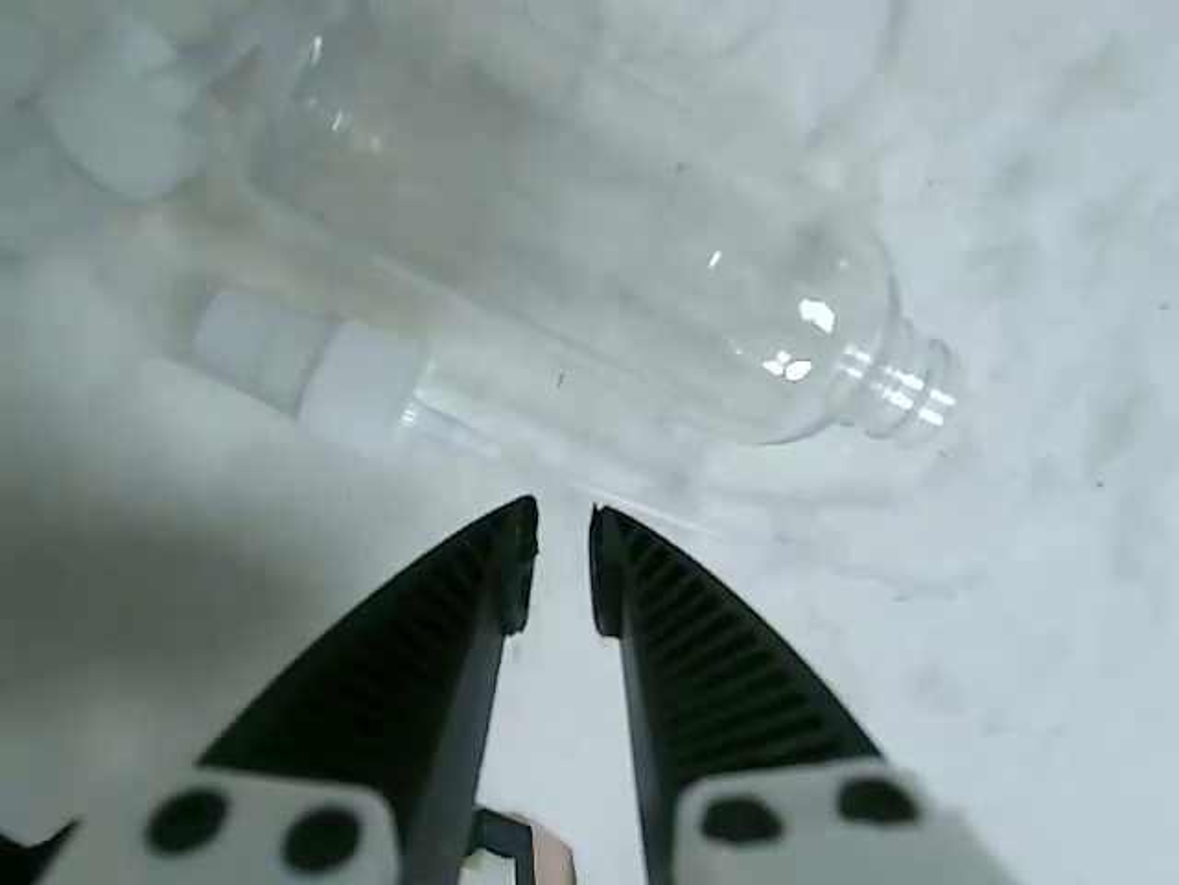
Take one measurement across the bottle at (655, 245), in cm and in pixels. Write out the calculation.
Actual size ≈ 14.8 cm
Endpoints: (271, 48), (954, 399)
Size in the image = √((954 − 271)² + (399 − 48)²) = 768 px
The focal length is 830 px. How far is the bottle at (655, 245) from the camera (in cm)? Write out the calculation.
Depth = focal length × actual size / size in the image = 830 × 14.8 / 768 = 16.0 cm
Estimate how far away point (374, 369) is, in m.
0.164
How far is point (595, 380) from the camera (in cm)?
16.9
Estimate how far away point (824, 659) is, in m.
0.193
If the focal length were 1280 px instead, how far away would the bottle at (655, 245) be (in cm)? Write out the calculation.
Depth = focal length × actual size / size in the image = 1280 × 14.8 / 768 = 24.7 cm
